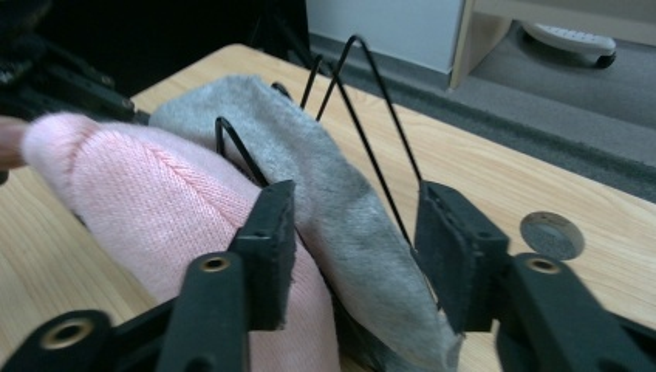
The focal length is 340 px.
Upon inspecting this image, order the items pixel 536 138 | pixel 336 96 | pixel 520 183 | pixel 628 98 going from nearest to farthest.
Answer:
pixel 520 183, pixel 336 96, pixel 536 138, pixel 628 98

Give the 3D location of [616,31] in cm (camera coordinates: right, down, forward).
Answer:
(83.7, -44.5, 96.8)

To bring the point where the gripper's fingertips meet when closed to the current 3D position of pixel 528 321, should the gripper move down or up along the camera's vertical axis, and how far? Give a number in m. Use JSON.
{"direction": "down", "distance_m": 0.017}

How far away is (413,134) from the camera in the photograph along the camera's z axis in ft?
1.275

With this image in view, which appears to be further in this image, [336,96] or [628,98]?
[628,98]

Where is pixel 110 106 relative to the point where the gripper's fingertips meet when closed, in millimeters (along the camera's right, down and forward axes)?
(-154, -60, 111)

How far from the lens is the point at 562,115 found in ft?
4.056

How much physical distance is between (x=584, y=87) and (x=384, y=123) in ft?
4.469

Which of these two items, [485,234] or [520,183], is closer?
[485,234]

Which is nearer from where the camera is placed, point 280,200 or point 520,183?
point 280,200

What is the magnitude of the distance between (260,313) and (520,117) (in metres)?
1.420

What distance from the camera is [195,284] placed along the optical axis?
0.061 m

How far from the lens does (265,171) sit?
6.08 inches

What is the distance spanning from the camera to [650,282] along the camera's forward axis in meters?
0.254

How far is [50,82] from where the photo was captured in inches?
8.24

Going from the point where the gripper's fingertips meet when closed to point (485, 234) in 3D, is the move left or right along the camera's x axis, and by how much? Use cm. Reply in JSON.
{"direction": "right", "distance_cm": 2.6}

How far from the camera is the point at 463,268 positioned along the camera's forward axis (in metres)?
0.075

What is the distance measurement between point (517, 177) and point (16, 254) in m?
0.503

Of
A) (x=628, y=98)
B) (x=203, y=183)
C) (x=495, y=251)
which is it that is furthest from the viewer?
(x=628, y=98)

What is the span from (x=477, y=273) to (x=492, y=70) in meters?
1.647

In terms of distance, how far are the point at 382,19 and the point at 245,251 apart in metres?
1.532

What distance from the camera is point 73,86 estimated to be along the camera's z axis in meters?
0.213

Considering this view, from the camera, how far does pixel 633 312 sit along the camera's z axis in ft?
0.793

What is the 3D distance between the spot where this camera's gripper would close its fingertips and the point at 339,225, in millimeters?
33

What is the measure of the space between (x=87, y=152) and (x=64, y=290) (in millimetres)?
277

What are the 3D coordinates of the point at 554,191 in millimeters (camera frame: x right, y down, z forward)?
(216, 5, 318)

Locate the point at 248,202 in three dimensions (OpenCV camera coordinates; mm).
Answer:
(-23, 5, 98)
